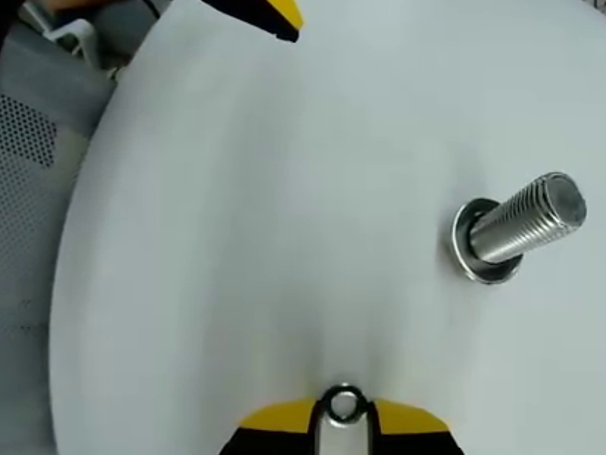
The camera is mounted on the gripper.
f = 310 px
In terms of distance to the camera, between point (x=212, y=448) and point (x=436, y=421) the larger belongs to point (x=212, y=448).
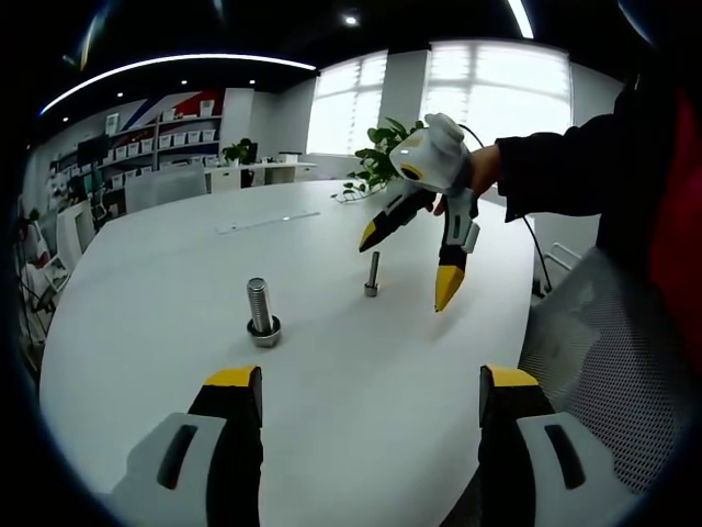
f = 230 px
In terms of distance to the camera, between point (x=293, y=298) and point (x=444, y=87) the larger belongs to point (x=444, y=87).
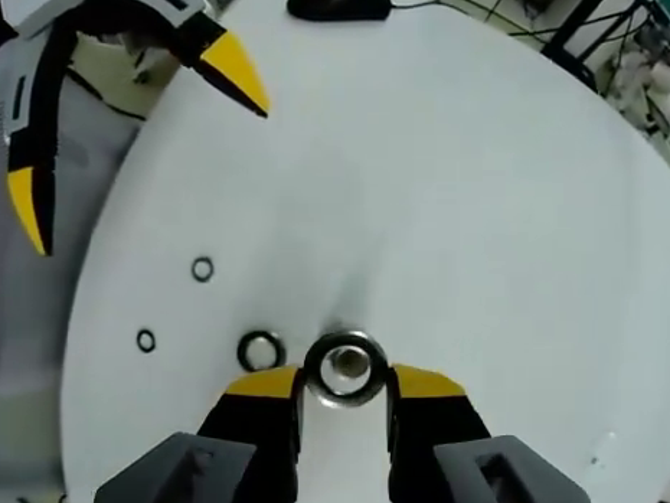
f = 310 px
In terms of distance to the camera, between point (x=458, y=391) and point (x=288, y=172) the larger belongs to point (x=288, y=172).
